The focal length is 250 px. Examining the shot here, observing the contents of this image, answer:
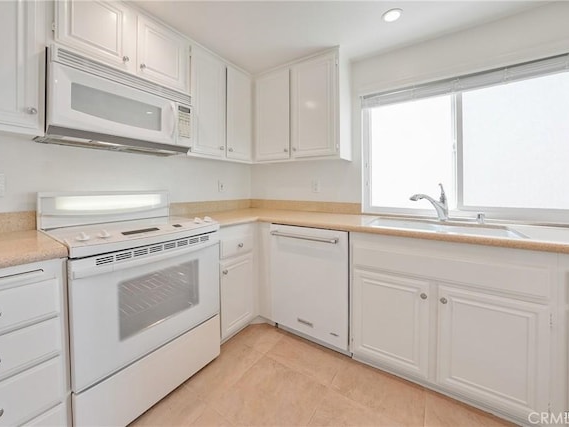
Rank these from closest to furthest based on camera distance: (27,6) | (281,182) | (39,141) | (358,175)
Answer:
1. (27,6)
2. (39,141)
3. (358,175)
4. (281,182)

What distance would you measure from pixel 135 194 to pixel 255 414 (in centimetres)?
152

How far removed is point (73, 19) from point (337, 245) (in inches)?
73.9

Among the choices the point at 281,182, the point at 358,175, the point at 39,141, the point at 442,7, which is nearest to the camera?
the point at 39,141

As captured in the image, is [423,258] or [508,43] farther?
[508,43]

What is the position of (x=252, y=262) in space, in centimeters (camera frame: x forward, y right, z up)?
(200, -26, -39)

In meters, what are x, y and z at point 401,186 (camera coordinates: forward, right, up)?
(2.14, 0.97, 0.22)

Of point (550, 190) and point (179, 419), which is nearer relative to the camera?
point (179, 419)

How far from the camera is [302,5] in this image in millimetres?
1537

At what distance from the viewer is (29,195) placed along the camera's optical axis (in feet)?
4.34

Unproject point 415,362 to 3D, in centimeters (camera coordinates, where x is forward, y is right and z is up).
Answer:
(145, 73, -84)

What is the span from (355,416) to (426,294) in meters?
0.72

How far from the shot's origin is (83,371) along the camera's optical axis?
40.2 inches

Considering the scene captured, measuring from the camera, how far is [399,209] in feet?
6.95

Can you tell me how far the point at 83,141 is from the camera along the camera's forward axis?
132 cm

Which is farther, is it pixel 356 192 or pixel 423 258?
pixel 356 192

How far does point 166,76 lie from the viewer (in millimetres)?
1664

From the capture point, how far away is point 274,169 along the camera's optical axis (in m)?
2.69

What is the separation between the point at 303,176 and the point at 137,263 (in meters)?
1.71

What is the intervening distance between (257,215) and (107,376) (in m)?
1.38

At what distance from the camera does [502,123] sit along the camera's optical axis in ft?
5.79

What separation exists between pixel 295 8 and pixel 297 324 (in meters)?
2.11

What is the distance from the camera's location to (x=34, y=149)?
4.40 feet
